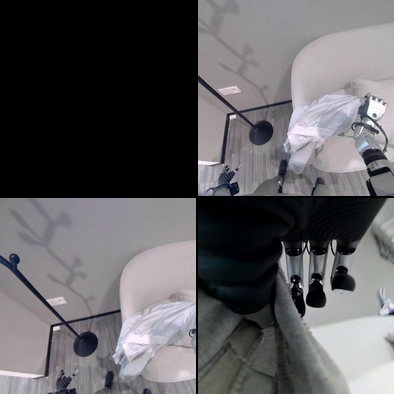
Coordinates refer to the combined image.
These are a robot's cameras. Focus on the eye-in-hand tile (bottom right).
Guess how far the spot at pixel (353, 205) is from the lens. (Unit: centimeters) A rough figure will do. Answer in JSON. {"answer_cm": 6}
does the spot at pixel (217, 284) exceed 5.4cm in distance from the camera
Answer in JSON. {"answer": true}
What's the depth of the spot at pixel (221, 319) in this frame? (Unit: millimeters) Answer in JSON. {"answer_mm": 77}
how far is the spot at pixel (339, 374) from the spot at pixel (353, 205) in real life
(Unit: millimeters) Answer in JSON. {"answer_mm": 97}
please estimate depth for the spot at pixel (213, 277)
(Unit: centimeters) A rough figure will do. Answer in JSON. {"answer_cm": 6}
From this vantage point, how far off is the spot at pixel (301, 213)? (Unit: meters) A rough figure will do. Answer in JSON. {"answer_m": 0.06}
